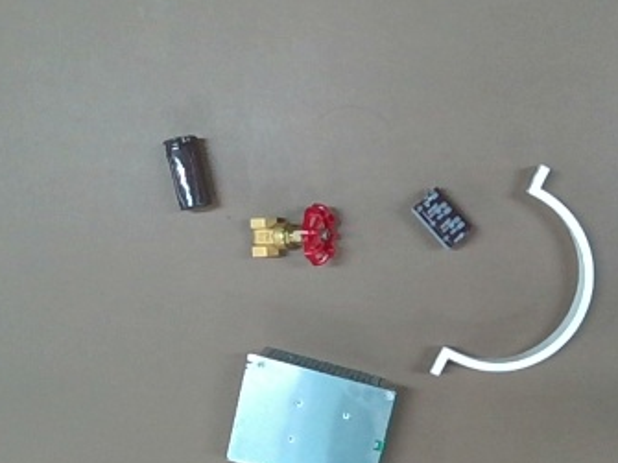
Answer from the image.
<question>Locate a capacitor and estimate the distance from the camera (millimeters). Not visible? Then just say missing.</question>
<answer>(189, 172), 626 millimeters</answer>
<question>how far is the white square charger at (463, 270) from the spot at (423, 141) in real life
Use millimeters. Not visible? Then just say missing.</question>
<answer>missing</answer>
<question>Point to the metal box, then give the depth in millimeters. Not visible? Then just say missing.</question>
<answer>(314, 427), 605 millimeters</answer>
<question>What depth does the camera see the spot at (535, 347) at? Use millimeters.</question>
<answer>603</answer>
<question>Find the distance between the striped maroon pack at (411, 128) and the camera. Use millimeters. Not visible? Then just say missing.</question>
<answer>missing</answer>
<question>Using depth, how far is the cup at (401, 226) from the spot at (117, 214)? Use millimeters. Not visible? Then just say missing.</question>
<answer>missing</answer>
<question>What depth does the camera see the spot at (342, 135) at? Use millimeters.</question>
<answer>626</answer>
